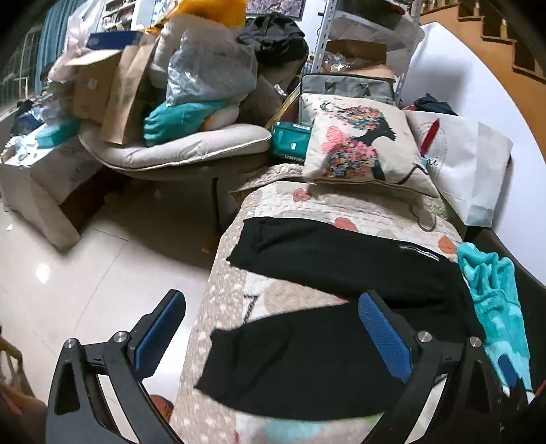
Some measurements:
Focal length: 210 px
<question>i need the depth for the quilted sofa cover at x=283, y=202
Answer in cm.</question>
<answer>about 47.7 cm</answer>
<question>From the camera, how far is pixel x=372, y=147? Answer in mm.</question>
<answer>about 437 mm</answer>
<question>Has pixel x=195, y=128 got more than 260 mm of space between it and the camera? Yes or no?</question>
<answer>yes</answer>
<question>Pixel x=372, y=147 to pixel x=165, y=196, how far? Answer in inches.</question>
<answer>about 37.9 in</answer>
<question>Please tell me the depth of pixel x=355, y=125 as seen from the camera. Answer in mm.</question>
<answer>about 458 mm</answer>
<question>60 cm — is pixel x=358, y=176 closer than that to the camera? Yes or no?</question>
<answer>yes</answer>
